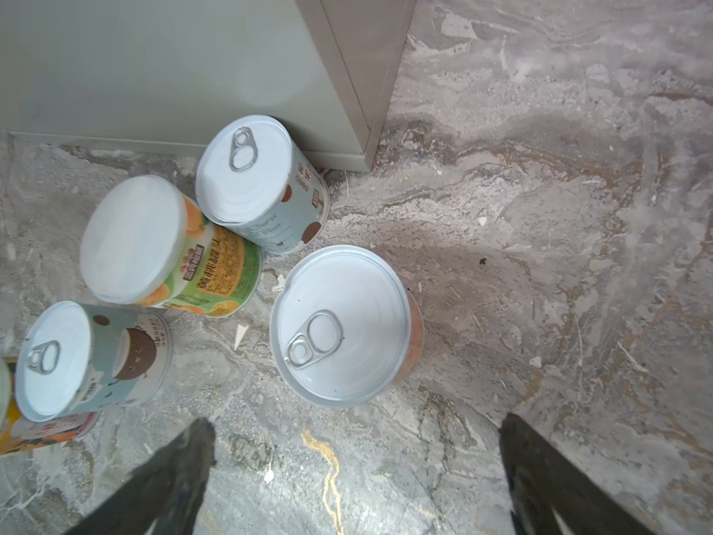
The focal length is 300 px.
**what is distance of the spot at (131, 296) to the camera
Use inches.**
6.6

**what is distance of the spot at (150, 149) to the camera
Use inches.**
12.5

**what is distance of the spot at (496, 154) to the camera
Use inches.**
8.2

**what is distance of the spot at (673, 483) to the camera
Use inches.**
5.7

